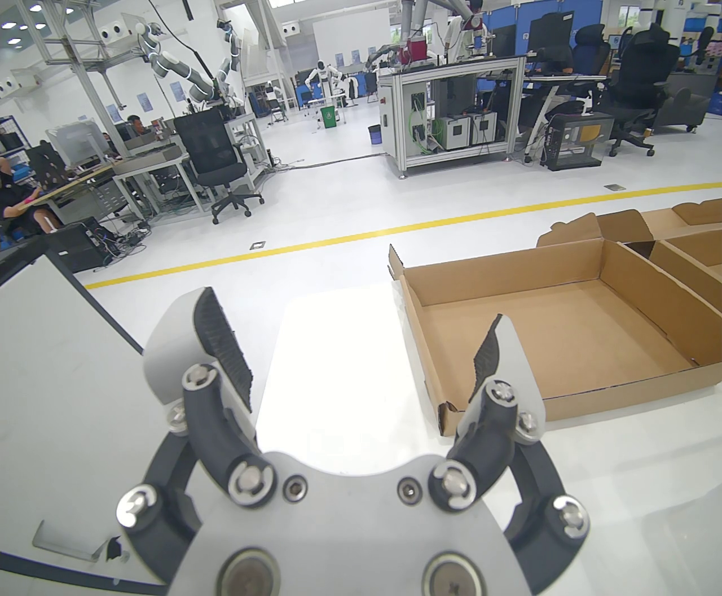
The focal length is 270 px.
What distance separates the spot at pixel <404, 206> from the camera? ~2.45 m
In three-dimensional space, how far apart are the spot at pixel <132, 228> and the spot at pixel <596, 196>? ~4.87 m
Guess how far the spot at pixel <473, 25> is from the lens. ~2.44 m
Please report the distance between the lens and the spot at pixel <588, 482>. ~0.22 m
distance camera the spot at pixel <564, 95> ~2.68 m
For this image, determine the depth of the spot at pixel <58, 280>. ~0.39 m
